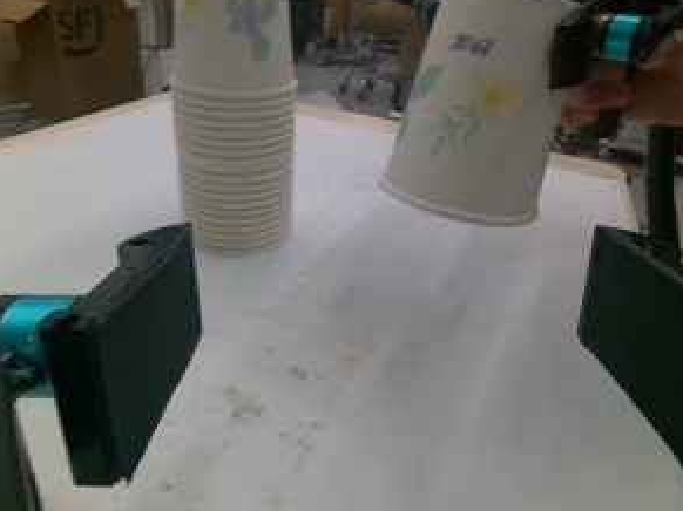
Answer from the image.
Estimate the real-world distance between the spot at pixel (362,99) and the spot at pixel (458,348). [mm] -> 3216 mm
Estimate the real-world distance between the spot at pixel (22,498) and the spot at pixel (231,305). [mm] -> 231 mm
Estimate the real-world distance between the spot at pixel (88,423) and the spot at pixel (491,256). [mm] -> 311 mm
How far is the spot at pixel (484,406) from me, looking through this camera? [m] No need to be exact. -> 0.23 m
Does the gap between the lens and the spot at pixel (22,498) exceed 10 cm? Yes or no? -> No
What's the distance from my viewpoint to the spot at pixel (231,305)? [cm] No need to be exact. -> 27 cm
